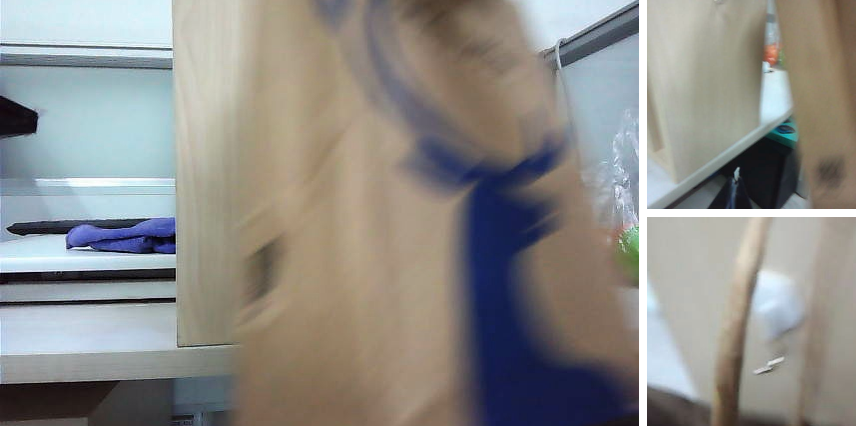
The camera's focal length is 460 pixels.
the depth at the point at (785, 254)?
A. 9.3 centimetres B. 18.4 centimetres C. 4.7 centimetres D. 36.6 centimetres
B.
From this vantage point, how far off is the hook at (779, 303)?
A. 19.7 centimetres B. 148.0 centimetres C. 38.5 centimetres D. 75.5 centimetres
A.
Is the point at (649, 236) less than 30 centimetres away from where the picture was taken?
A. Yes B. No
A.
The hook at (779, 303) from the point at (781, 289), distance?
0.6 centimetres
